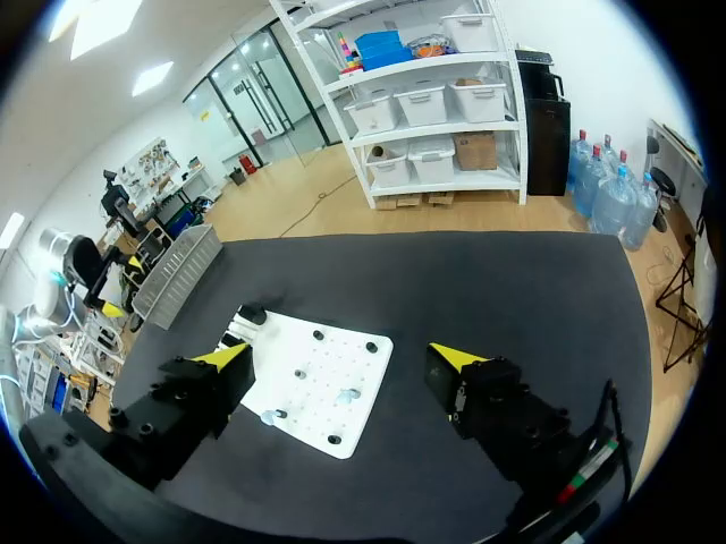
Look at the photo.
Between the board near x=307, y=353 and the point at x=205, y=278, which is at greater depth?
The point at x=205, y=278.

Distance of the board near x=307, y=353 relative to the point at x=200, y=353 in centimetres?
About 26.3 centimetres.

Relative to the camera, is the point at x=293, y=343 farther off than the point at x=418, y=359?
Yes.

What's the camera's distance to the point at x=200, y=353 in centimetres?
About 39.3 centimetres.

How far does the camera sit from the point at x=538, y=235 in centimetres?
About 28.7 centimetres.

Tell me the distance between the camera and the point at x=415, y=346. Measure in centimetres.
About 26.8 centimetres.

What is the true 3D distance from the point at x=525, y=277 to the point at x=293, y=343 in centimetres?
About 34.0 centimetres.

